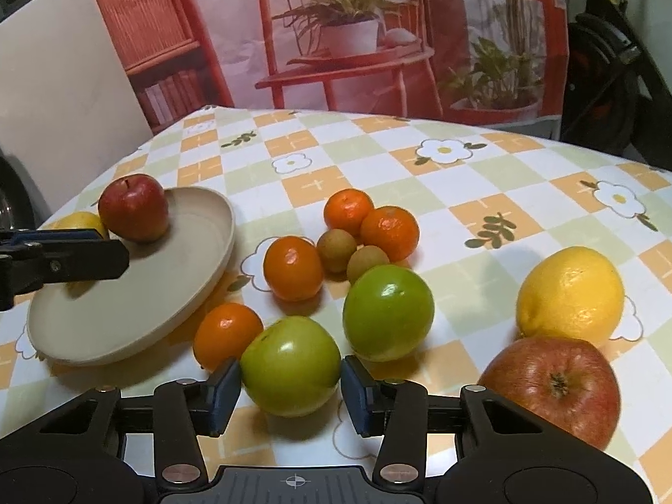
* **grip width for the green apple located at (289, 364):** 4 cm
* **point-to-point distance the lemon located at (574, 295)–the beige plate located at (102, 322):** 30 cm
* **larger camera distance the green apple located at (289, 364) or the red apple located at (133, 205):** the red apple
